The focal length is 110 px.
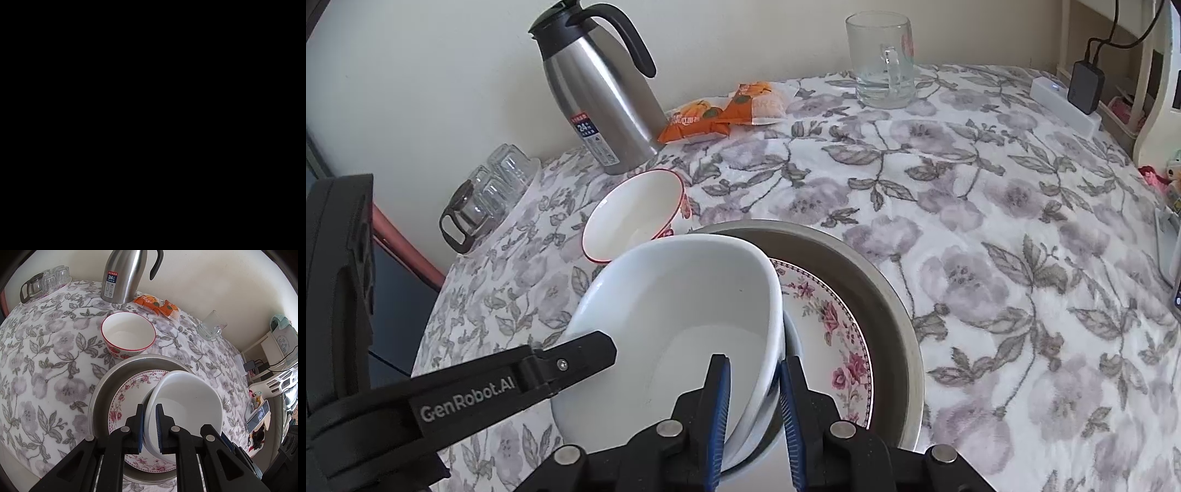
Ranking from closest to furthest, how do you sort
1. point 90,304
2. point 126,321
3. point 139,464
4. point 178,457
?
point 178,457 < point 139,464 < point 126,321 < point 90,304

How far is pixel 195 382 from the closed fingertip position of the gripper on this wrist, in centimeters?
7.2

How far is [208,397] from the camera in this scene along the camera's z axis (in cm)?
14.6

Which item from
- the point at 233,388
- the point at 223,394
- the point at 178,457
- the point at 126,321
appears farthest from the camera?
the point at 233,388

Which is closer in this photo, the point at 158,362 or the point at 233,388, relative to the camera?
the point at 158,362

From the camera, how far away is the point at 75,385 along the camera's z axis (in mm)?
194

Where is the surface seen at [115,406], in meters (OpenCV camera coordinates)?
(-0.050, 0.043, 0.162)

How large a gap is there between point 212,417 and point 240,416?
351 millimetres

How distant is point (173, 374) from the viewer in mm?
126

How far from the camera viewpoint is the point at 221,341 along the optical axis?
1.535 feet

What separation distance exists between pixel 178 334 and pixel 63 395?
35.4 cm

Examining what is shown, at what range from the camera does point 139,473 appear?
0.128 m

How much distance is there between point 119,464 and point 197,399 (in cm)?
14.1

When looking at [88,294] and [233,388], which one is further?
[233,388]

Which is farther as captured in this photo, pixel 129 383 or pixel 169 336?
pixel 169 336

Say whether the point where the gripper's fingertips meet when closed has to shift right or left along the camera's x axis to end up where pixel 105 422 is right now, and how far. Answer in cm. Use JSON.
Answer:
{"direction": "left", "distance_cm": 6.0}

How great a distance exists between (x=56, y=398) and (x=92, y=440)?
7.03 inches

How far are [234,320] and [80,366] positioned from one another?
69.9 cm

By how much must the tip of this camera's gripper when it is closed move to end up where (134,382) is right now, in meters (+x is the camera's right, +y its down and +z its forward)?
(-0.023, -0.027, 0.058)

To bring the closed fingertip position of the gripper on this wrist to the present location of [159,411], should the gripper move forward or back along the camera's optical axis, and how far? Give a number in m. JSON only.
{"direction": "back", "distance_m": 0.030}

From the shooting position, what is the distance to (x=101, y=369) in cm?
22.6

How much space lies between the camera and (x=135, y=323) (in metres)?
0.251

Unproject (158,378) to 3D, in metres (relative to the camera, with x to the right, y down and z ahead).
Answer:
(0.017, 0.000, 0.209)

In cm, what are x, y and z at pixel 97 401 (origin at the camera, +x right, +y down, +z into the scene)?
(-7.2, 3.4, 15.0)

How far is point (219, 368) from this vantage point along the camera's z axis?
0.373 meters

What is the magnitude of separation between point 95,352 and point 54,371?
0.345ft

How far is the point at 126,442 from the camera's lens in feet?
0.223
